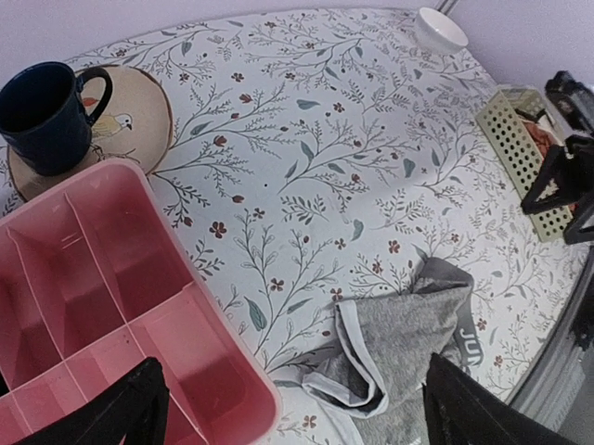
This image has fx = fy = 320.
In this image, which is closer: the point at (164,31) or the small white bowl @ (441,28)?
the point at (164,31)
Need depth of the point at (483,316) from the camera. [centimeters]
roughly 35.4 cm
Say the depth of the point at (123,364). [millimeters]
roughly 229 mm
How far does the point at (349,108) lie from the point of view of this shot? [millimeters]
roughly 417 mm
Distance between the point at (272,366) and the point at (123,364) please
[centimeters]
roughly 13.6 cm
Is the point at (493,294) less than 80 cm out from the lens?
yes
